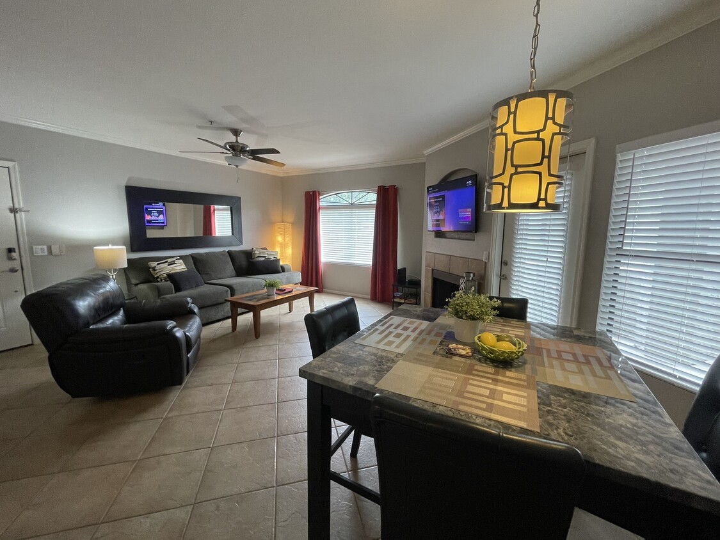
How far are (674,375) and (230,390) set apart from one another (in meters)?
3.10

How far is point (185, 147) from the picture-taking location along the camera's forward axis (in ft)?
14.2

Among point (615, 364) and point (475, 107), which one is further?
point (475, 107)

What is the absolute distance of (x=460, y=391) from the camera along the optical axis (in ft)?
3.26

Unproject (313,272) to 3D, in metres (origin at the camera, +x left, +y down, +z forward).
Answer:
(1.02, 0.05, 6.19)

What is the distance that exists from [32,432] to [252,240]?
4256 millimetres

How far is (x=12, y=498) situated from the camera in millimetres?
1477

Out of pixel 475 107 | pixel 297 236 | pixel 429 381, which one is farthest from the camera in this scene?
pixel 297 236

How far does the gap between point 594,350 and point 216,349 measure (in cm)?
344

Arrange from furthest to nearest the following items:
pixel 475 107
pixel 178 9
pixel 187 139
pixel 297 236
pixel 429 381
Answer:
pixel 297 236 → pixel 187 139 → pixel 475 107 → pixel 178 9 → pixel 429 381

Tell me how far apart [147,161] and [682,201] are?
572cm

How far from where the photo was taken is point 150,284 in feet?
12.4

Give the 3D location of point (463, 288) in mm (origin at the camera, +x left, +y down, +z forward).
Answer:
(-1135, 208, 3125)

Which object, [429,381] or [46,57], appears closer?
[429,381]

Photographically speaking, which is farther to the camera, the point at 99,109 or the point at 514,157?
the point at 99,109

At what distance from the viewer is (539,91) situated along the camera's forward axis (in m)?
1.02

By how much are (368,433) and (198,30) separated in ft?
7.89

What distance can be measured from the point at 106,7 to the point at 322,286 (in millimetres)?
5118

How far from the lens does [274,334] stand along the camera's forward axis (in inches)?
148

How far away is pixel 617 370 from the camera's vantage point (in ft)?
3.92

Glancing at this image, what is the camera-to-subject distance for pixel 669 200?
165 centimetres

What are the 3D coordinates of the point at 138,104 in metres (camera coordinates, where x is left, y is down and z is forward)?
(2.14, -1.60, 2.74)

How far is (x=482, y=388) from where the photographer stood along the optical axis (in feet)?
3.35
